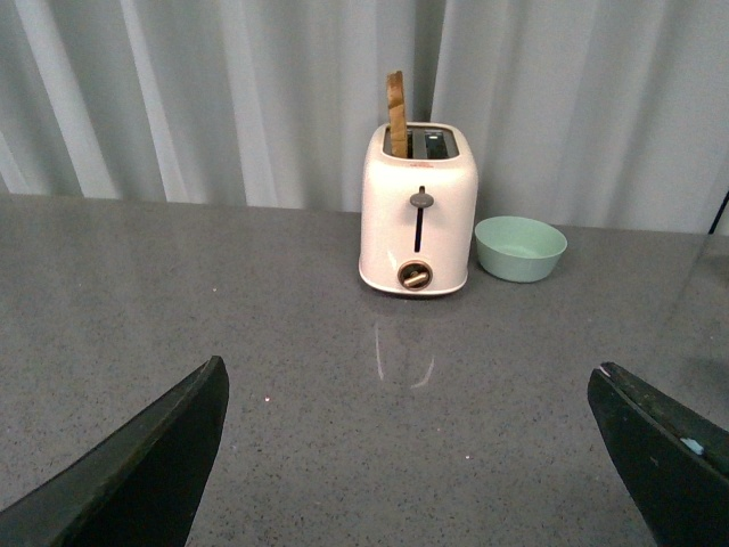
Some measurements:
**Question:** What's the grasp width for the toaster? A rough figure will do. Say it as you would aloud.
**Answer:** Twelve centimetres.

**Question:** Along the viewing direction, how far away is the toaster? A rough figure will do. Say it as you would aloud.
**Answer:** Forty-six centimetres.

